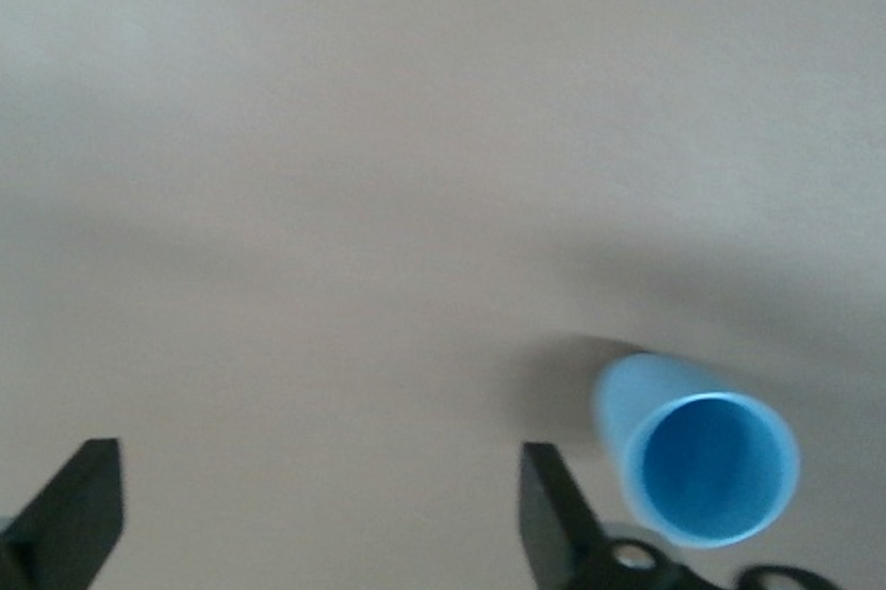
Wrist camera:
Compared with the jaws, the blue cup seen at (703,451) is off to the right.
Along the tool axis, the blue cup seen at (703,451) sits beyond the tool tip by two hundred nine millimetres.
